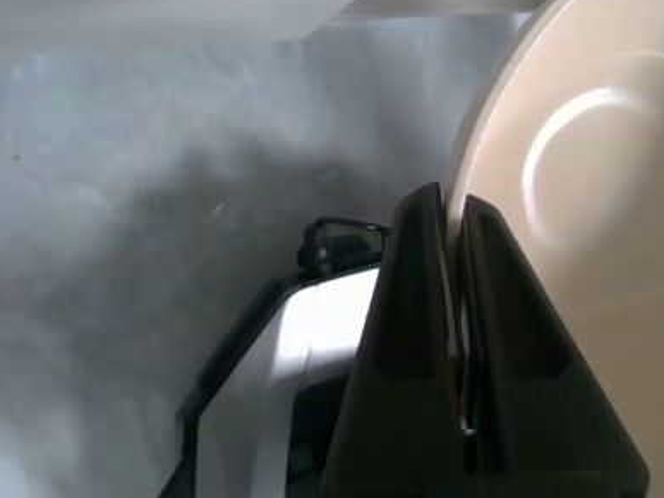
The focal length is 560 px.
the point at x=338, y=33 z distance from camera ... 74 cm
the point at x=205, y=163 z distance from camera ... 71 cm
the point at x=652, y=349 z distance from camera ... 17 cm
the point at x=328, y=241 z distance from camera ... 56 cm
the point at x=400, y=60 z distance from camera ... 77 cm
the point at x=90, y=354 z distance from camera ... 71 cm
